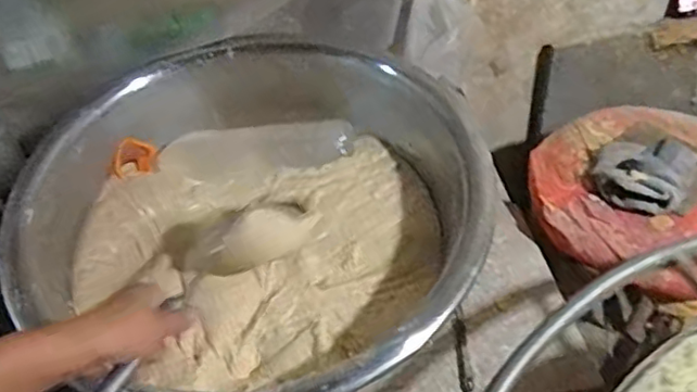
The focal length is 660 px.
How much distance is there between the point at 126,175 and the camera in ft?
3.24

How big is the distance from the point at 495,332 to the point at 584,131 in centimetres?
33.7

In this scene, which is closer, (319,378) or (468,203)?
(319,378)

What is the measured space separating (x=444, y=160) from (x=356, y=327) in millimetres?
281

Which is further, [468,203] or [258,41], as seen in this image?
[258,41]

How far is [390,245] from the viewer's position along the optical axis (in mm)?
875

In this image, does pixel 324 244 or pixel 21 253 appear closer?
pixel 21 253

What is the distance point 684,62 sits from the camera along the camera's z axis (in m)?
1.18

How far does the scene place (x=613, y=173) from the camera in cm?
90.5

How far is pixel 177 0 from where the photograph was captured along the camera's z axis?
1023mm

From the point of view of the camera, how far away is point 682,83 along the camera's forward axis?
1.22m

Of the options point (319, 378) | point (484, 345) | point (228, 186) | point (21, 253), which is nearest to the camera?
point (319, 378)

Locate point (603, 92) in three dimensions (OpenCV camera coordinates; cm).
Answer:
(45.5, -18.7, 120.6)

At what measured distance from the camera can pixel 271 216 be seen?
0.77 metres

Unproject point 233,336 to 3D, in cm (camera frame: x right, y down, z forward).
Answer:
(-14.3, 17.3, 81.7)

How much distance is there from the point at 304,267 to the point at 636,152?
0.48 m

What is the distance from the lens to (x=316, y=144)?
38.98 inches

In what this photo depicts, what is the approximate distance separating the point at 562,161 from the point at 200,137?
1.768 ft

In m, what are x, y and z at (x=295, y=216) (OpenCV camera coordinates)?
(-0.064, 0.024, 0.781)

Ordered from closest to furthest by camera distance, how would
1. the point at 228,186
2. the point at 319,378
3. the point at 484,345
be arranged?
the point at 319,378 < the point at 484,345 < the point at 228,186

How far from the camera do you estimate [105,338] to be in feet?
1.69

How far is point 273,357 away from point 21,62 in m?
0.66

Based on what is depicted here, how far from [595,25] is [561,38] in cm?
5.7
